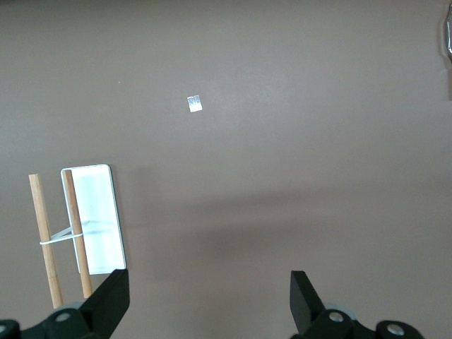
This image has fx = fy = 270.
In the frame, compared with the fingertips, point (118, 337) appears lower.
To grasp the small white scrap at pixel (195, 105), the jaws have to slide left.
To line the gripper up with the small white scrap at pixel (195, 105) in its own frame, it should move 0.057 metres to the left and 0.163 metres up.
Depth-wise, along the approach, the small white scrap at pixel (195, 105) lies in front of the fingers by 0.408 metres.
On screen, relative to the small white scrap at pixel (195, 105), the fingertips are lower.
